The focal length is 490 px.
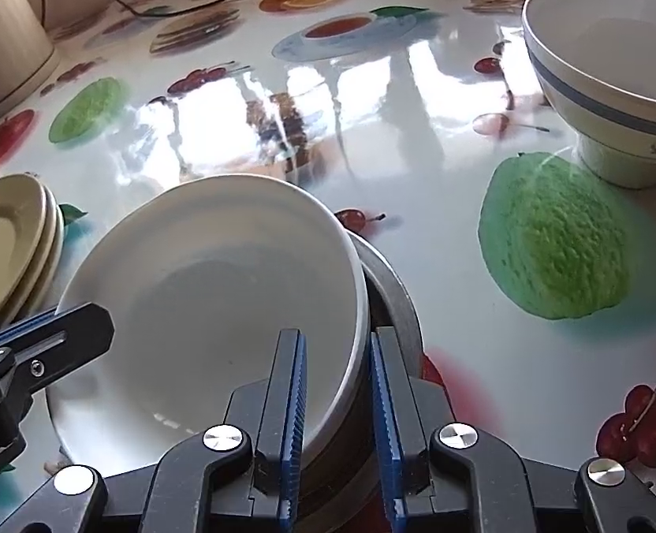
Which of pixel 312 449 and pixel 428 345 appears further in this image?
pixel 428 345

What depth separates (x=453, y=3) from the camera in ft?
1.083

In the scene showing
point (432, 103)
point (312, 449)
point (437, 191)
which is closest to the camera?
point (312, 449)

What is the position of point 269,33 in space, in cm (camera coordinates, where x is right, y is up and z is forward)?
(-4.9, 19.2, 36.6)

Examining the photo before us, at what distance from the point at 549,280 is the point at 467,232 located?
43mm

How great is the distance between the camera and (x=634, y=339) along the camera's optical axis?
159 mm

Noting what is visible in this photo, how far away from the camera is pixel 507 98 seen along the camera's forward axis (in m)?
0.251

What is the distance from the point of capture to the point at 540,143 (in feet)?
0.741

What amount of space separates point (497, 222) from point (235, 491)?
17.1 cm

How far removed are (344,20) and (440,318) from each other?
27.0cm

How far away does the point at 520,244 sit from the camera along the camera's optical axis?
0.198 m

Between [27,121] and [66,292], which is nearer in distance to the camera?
[66,292]

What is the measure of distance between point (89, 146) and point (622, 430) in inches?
14.88

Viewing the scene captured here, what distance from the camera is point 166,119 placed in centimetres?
32.5

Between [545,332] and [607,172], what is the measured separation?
0.086 metres

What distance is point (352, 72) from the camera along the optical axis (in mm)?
302

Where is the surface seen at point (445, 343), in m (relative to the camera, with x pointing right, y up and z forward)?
(0.045, -0.030, 0.182)

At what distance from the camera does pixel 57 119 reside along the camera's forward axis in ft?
1.245

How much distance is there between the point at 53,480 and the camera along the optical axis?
6.5 centimetres

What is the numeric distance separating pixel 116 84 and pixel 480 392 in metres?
0.392

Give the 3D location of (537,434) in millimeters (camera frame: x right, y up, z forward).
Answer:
(73, -60, 152)

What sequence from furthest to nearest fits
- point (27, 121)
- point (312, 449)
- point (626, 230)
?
point (27, 121)
point (626, 230)
point (312, 449)

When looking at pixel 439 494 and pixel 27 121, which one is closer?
pixel 439 494
